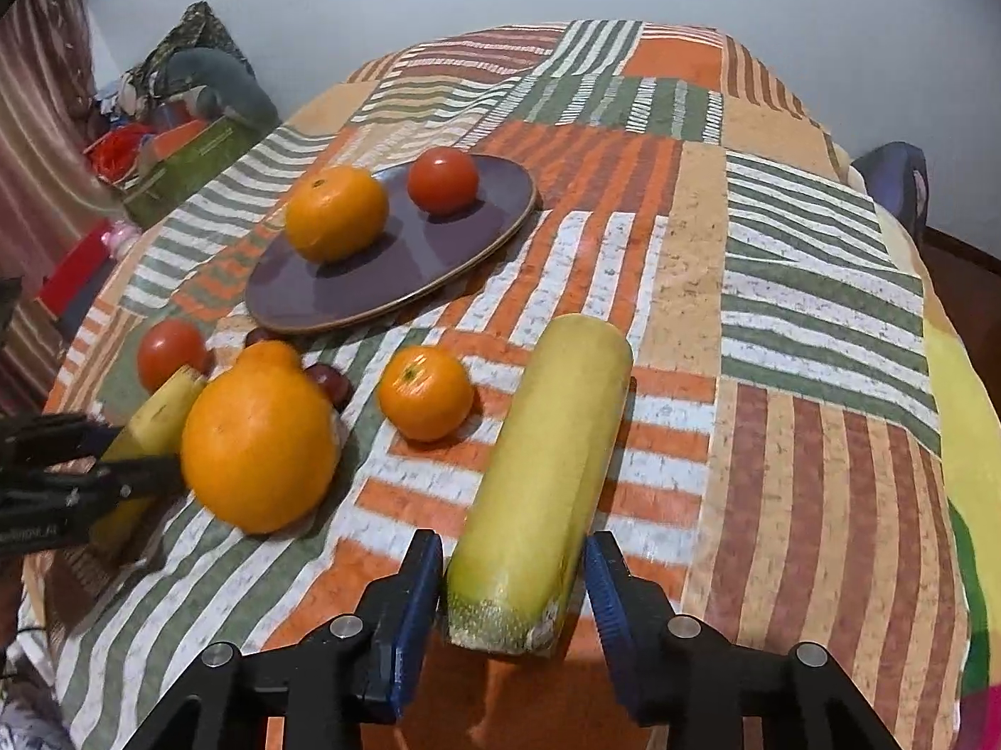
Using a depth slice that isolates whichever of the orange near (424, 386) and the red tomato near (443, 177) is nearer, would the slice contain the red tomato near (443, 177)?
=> no
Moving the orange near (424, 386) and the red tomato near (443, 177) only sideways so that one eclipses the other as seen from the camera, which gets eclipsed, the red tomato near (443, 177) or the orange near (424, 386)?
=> the red tomato
